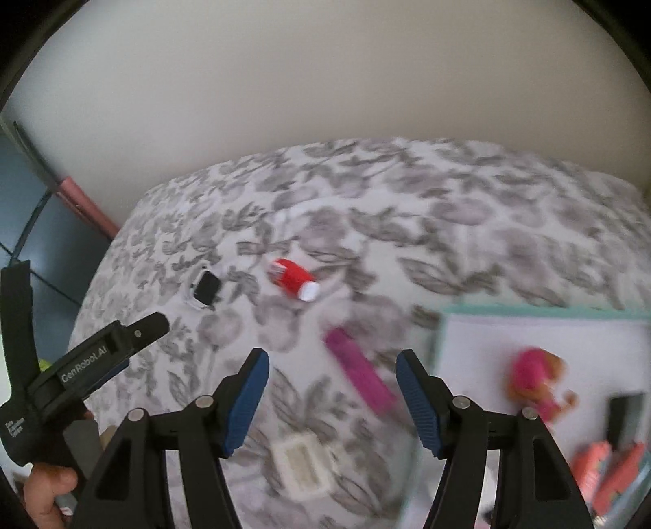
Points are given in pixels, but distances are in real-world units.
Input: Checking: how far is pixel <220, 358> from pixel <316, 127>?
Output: 39.2 cm
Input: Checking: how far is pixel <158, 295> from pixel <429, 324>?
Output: 37.4 cm
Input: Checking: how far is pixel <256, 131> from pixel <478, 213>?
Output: 42.3 cm
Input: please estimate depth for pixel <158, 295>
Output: 32.5 cm
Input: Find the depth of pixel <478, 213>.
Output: 22.3 cm
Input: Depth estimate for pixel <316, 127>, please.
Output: 37.7 cm
